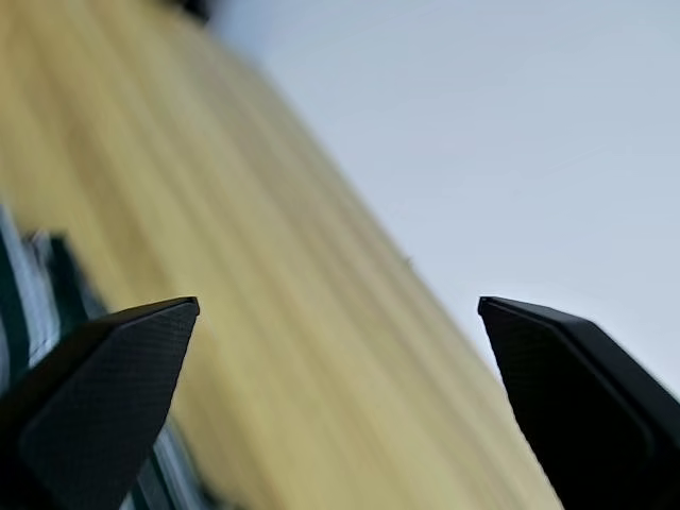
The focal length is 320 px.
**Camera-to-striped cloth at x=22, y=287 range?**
17.1 centimetres or so.

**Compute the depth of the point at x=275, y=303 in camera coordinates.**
Around 31.9 centimetres.

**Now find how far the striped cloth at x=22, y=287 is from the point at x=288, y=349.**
About 18.7 centimetres apart.

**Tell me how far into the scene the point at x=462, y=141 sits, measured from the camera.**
About 57.3 centimetres from the camera.

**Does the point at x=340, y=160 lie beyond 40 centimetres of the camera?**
yep

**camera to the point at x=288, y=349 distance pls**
Roughly 29.8 centimetres from the viewpoint.

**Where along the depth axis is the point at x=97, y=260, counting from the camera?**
I'd say 21.8 centimetres.

